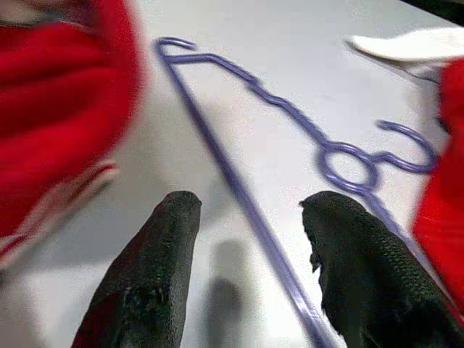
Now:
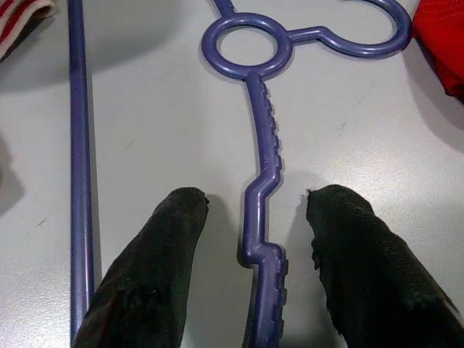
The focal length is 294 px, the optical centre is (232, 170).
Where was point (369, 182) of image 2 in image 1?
out of view
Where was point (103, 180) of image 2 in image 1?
out of view
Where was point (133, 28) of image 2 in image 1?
[175, 187]
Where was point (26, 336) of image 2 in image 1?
out of view
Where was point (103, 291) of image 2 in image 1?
on the gripper
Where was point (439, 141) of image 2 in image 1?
out of view
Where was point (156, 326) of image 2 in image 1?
on the gripper
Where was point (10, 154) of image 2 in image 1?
[26, 332]
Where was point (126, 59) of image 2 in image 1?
hidden
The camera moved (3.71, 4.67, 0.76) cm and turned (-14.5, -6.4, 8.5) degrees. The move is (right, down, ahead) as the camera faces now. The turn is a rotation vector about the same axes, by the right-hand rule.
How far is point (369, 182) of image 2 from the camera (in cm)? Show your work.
In image 1: out of view, so can't triangulate
Depth by eye ~ 11.6 cm
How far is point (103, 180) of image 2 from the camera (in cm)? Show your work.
In image 1: out of view, so can't triangulate
Depth by eye ~ 11.6 cm
